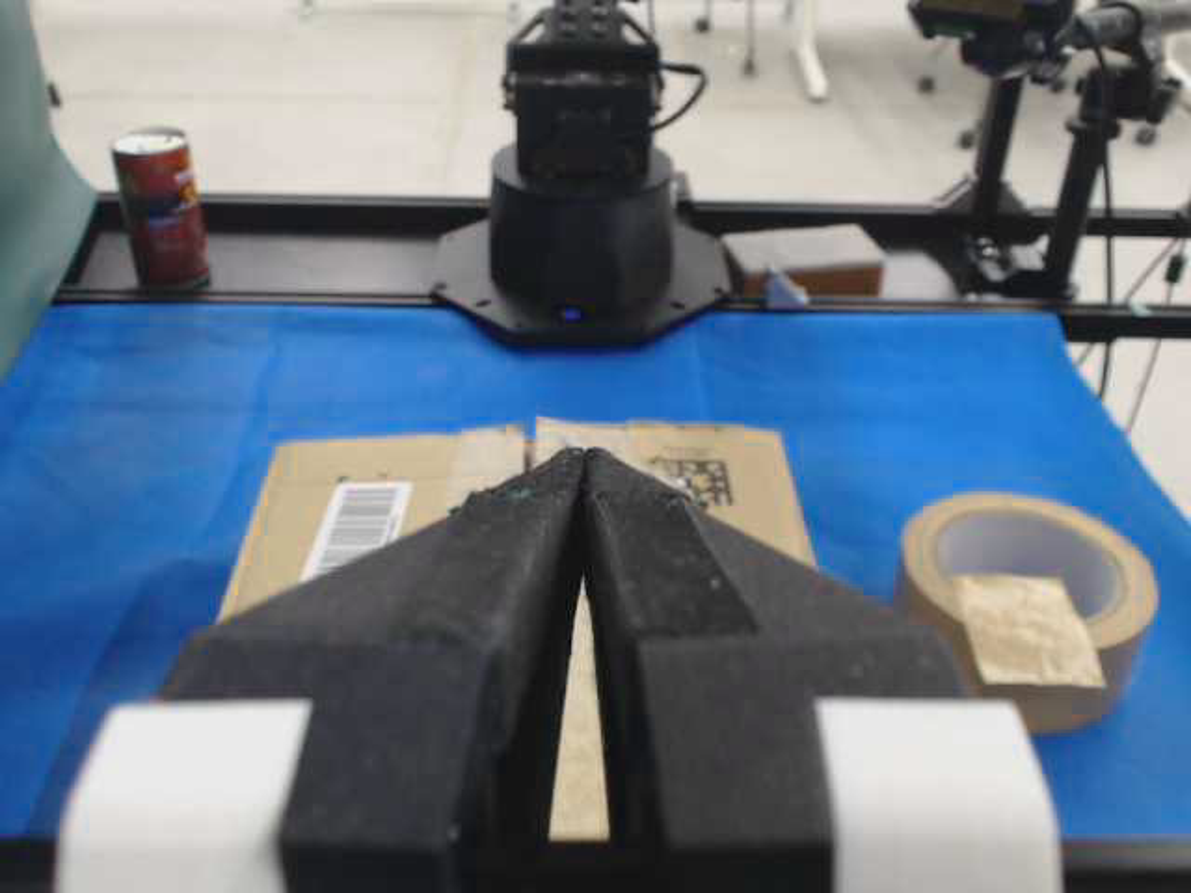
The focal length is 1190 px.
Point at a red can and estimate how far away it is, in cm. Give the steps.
Location: (160, 205)
Edge pixels: (146, 131), (178, 290)
Size in the image = sqrt((178 - 146)**2 + (290 - 131)**2) = 162 px
True size ~ 11.3 cm
Depth = focal length * true size / size in the image = 1190 * 11.3 / 162 = 83.0 cm
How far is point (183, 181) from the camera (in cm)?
82.9
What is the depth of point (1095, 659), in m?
0.465
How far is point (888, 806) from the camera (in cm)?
6.3
